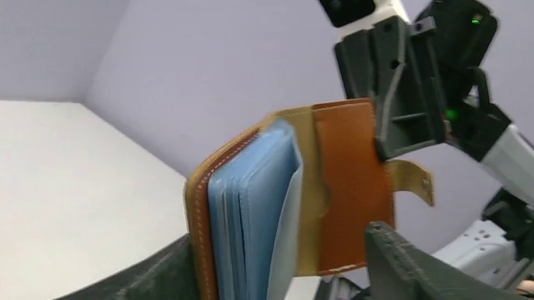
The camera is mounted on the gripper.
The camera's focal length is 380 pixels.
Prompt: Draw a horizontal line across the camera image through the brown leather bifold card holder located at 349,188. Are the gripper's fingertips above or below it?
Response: below

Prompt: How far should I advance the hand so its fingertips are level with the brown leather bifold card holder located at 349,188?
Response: 53 mm

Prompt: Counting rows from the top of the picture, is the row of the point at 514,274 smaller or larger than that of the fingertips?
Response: larger

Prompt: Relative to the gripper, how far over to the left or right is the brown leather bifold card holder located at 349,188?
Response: right by 32 mm

